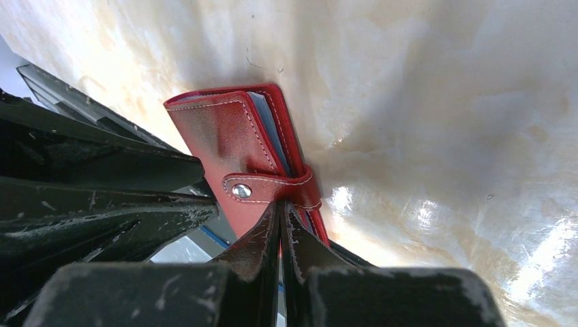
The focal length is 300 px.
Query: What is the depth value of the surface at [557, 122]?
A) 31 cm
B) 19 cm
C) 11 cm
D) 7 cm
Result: D) 7 cm
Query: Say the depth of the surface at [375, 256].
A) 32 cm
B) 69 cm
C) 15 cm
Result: C) 15 cm
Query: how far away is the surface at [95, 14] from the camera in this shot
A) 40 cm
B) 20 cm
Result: B) 20 cm
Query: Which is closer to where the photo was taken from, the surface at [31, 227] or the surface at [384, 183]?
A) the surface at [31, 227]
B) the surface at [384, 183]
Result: A) the surface at [31, 227]
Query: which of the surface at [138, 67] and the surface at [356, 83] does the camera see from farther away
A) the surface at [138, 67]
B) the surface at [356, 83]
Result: A) the surface at [138, 67]
